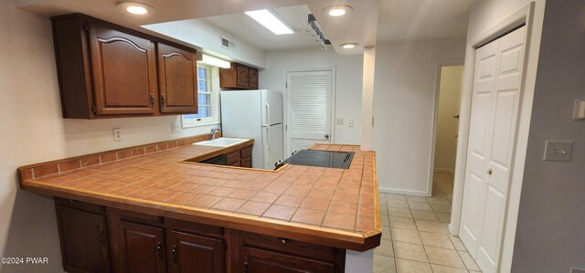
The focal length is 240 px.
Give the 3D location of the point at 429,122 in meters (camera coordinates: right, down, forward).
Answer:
(1.95, -0.20, 3.49)

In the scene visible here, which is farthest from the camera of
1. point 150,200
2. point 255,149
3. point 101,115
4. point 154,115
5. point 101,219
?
point 255,149

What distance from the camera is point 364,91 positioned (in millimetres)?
2627

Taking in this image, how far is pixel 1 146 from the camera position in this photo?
1.52 m

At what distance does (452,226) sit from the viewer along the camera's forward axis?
2.56 metres

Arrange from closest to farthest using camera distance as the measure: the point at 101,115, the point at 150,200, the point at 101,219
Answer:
the point at 150,200 → the point at 101,219 → the point at 101,115

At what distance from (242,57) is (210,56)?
51cm

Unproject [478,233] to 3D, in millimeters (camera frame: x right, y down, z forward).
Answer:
(1578, 822, 2074)

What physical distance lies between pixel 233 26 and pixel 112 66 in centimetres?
150

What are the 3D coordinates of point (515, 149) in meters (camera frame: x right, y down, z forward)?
(1.40, 0.08, 1.53)

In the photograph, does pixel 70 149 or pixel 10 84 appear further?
pixel 70 149

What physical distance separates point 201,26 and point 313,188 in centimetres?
227

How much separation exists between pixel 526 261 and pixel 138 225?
235 centimetres

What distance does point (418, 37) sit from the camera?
3260 mm

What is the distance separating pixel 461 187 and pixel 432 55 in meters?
1.88

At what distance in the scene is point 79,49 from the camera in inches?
66.2

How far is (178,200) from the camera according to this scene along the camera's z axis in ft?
4.16

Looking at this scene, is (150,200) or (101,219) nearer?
(150,200)

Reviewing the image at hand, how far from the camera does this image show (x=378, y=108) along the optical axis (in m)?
3.66

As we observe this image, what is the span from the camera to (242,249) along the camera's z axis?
1207 mm

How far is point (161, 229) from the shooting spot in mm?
1376

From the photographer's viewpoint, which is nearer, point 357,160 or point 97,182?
point 97,182

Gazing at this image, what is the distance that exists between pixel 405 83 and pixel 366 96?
126 cm
